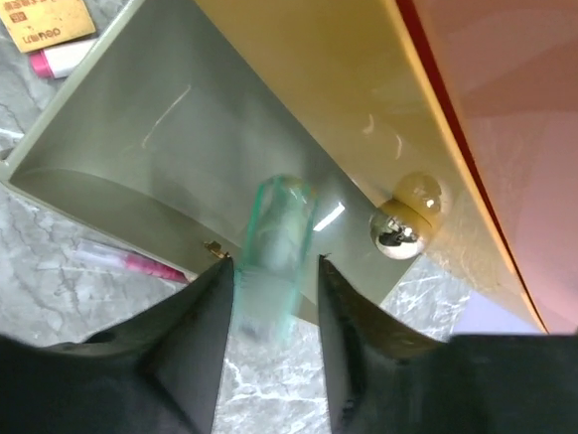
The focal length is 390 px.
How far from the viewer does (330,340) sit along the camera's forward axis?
0.340ft

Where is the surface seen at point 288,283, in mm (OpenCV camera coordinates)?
(0, 23, 137)

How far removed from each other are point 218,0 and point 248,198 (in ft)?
0.56

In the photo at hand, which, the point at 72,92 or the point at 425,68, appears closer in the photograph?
the point at 425,68

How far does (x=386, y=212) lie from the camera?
0.14m

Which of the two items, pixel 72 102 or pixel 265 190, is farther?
pixel 265 190

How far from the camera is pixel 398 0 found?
59 mm

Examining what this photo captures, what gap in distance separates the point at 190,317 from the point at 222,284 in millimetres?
40

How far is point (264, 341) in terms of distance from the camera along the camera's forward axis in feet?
0.46

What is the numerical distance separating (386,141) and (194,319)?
6.8 centimetres

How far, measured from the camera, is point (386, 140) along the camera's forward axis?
0.10 metres

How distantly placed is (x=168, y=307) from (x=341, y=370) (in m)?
0.04

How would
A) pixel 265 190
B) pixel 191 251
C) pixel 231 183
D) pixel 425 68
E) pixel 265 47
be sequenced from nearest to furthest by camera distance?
pixel 425 68 → pixel 265 47 → pixel 265 190 → pixel 191 251 → pixel 231 183

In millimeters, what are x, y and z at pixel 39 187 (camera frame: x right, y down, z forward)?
(-78, -9, 120)

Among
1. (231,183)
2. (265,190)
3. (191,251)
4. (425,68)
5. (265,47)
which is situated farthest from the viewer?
(231,183)

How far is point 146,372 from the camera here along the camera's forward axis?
0.210ft

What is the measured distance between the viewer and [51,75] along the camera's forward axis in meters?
0.17

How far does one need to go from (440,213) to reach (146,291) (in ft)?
0.69

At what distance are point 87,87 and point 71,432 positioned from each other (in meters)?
0.10

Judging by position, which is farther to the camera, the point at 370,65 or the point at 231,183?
the point at 231,183

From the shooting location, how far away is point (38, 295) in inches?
8.96

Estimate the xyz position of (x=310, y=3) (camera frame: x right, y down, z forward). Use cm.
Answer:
(0.4, -4.1, 7.3)

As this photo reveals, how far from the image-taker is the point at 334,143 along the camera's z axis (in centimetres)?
13.5
